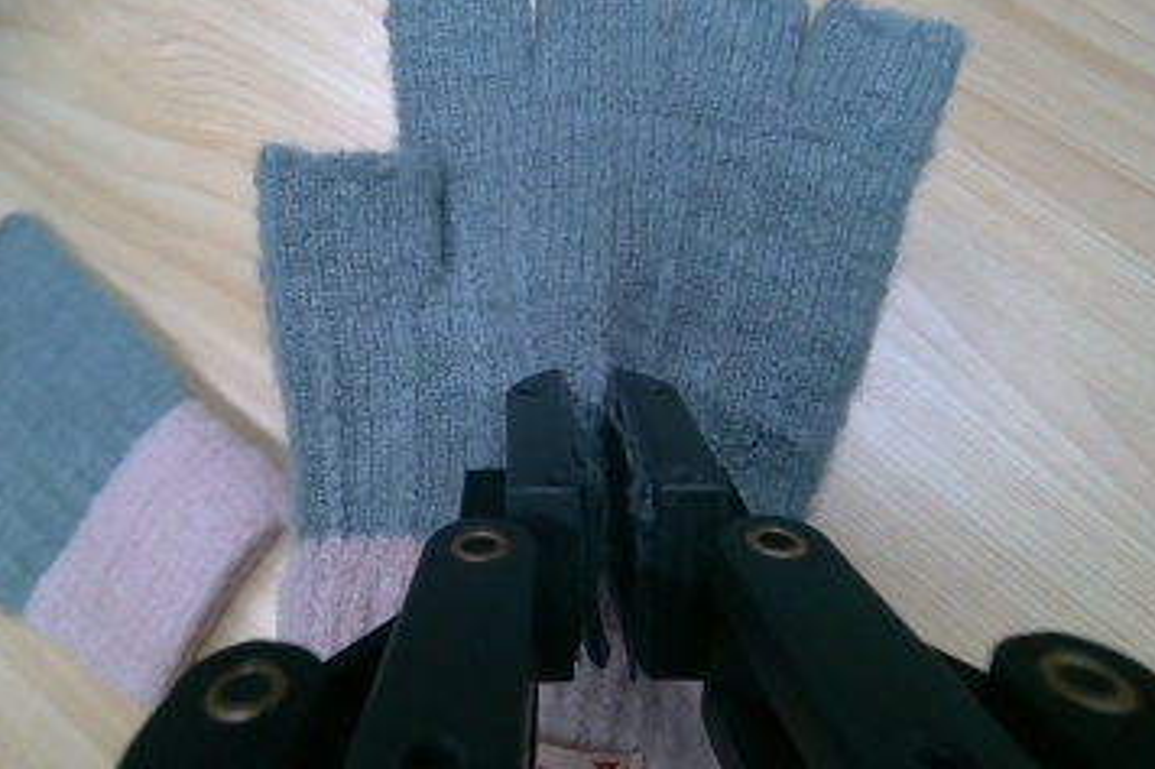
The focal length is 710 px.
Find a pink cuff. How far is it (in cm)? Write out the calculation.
Position in the image: (183, 517)
Edge pixels: (95, 503), (229, 595)
Span in the image = √((229 - 95)² + (595 - 503)²) = 163 px
Real span ≈ 5.1 cm
Depth = focal length · real span / span in the image = 710 · 5.1 / 163 = 22.2 cm
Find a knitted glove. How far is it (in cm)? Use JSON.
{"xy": [85, 501], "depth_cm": 21.6}
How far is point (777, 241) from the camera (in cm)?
11.2
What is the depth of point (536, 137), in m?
0.112
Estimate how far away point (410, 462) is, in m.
0.115
